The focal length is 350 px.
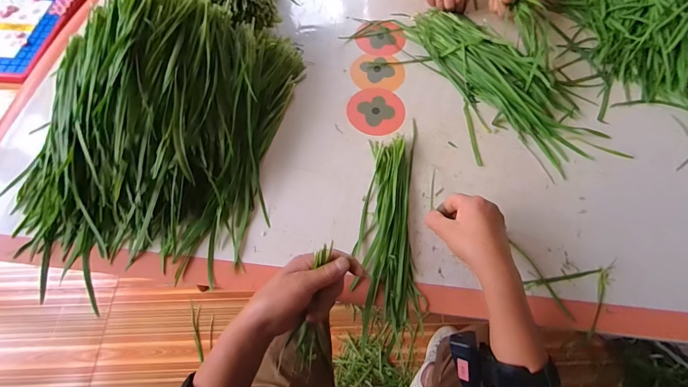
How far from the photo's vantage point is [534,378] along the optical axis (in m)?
0.347

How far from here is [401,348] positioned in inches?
41.77

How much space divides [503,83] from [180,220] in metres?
0.537

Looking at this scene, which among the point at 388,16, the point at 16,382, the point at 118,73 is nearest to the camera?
the point at 118,73

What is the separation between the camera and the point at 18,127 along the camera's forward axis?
531mm

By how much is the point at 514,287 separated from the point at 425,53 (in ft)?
1.471

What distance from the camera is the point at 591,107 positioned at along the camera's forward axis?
59.5 cm

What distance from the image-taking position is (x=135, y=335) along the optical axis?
106.1cm

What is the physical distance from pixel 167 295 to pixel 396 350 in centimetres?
72.7

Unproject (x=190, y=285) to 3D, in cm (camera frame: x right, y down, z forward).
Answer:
(-48.0, 28.5, 110.4)

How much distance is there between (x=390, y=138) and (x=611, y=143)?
35.2 cm

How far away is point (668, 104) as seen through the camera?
1.943 feet

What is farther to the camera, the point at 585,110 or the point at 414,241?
the point at 585,110

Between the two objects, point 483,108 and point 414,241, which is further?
point 483,108

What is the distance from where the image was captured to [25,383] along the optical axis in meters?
1.007

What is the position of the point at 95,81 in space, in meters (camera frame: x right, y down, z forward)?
(-0.320, -0.144, 0.455)

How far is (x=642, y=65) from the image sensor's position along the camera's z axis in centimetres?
62.0

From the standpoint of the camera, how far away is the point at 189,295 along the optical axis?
109.9 centimetres

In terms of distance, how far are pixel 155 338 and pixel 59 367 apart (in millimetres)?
271

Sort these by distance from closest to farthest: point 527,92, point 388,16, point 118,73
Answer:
point 118,73 < point 527,92 < point 388,16

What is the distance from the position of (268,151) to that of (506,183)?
1.167 feet

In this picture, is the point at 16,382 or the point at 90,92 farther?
the point at 16,382

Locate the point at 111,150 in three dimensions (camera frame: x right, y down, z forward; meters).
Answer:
(-0.297, -0.055, 0.452)
